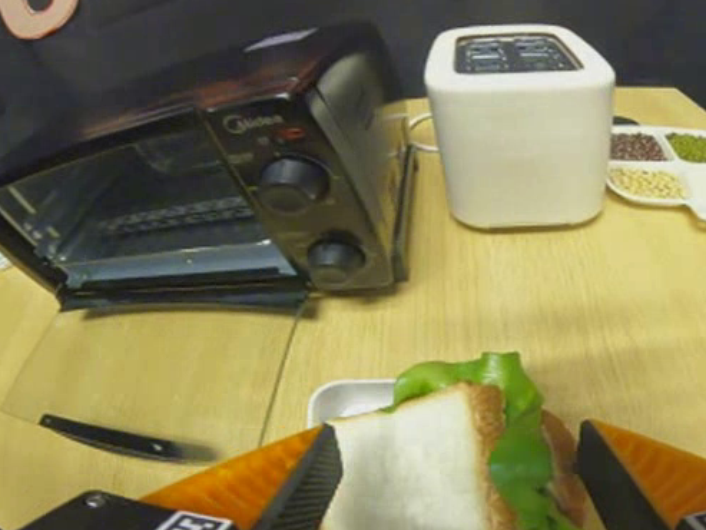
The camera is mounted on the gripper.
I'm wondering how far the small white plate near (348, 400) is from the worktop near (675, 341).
~20.2cm
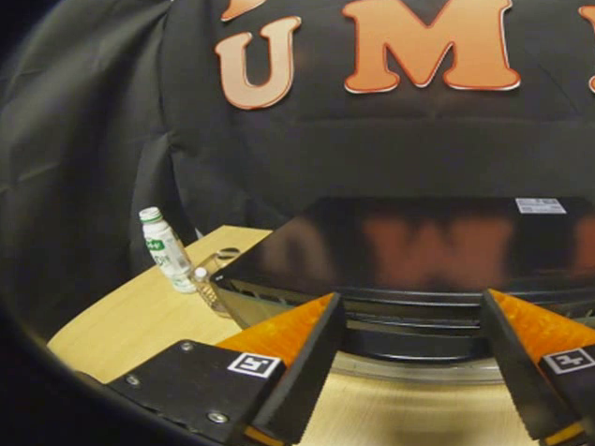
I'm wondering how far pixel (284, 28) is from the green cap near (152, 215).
~59.6cm
